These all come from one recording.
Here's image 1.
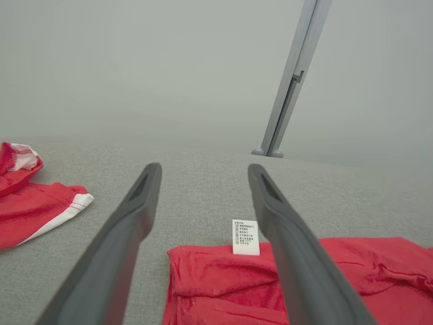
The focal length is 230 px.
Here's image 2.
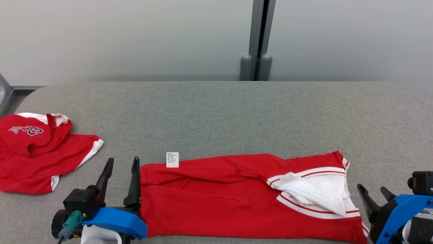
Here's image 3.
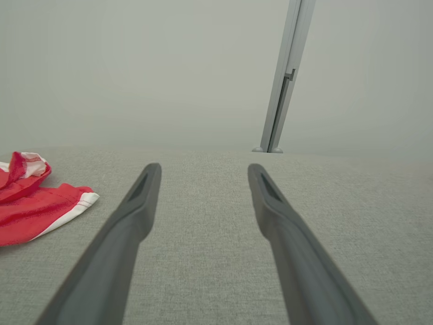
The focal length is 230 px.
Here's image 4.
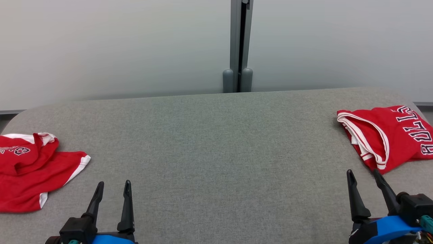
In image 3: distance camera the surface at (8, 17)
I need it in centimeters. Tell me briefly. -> Approximately 54 cm.
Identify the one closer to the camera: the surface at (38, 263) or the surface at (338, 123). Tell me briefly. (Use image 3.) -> That's the surface at (38, 263).
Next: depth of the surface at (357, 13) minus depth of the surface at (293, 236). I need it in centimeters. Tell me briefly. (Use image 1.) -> Looks like 49 cm.
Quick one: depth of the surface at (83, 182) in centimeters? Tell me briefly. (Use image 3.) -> Approximately 32 cm.
